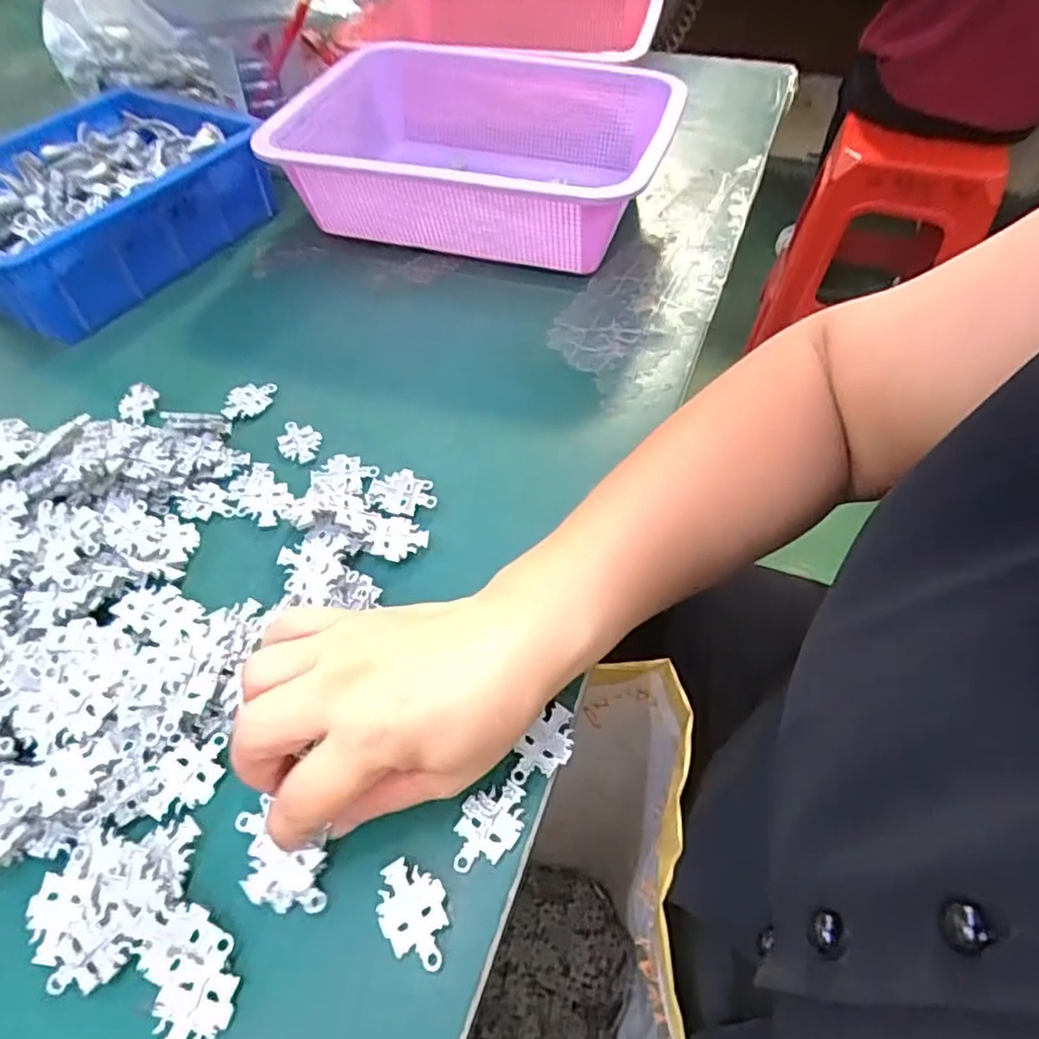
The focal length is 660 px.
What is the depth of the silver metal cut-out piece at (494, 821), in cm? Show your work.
Opposite edges: (518, 781), (456, 872)
Actual size ≈ 4.4 cm
Size in pixels = √((518 − 456)² + (872 − 781)²) = 110 px
Depth = focal length × actual size ÷ size in pixels = 660 × 4.4 ÷ 110 = 26.4 cm
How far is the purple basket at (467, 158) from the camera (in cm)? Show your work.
Opposite edges: (259, 126), (646, 187)
Actual size ≈ 32.6 cm
Size in pixels = √((646 − 259)² + (187 − 126)²) = 392 px
Depth = focal length × actual size ÷ size in pixels = 660 × 32.6 ÷ 392 = 54.9 cm
